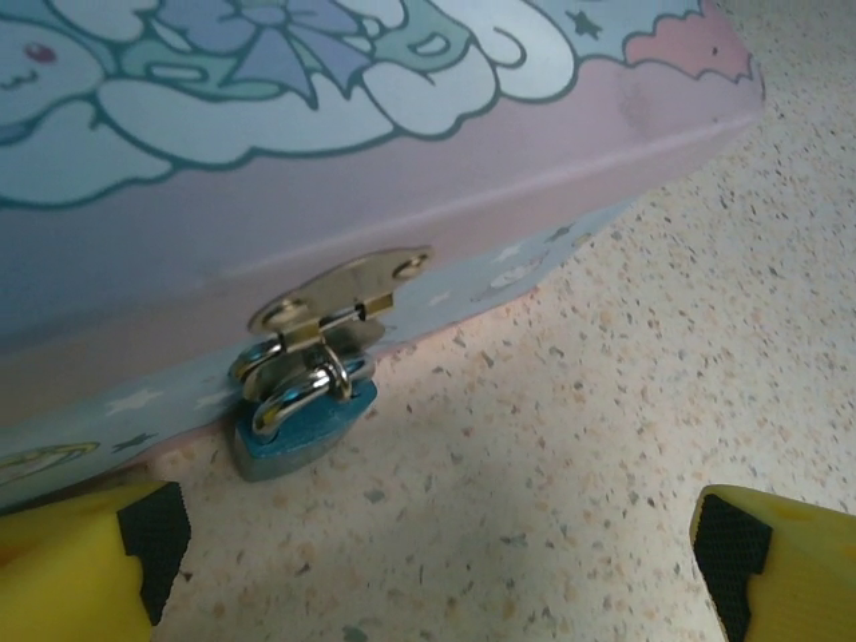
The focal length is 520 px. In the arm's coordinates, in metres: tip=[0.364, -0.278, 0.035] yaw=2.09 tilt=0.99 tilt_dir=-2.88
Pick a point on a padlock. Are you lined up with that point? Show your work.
Padlock: at (305, 430)
Going straight down, the gripper lands at: (397, 523)
Gap right in the picture ~ -0.024 m
Gap up in the picture ~ 0.013 m
Picture right, in the arm's axes = (cos(yaw), sin(yaw)) = (cos(2.09), sin(2.09)) = (-0.496, 0.868)
Picture up, in the arm's axes = (-sin(yaw), cos(yaw)) = (-0.868, -0.496)
Move = gap right * picture right + gap up * picture up = -0.024 * (-0.496, 0.868) + 0.013 * (-0.868, -0.496) = (0.001, -0.027) m
Target = tip + move = (0.364, -0.278) + (0.001, -0.027) = (0.365, -0.305) m
Length of the move = sqrt(0.001**2 + (-0.027)**2) = 0.027 m
Lined up (within 0.02 m)? 0.027 >= 0.02, so no
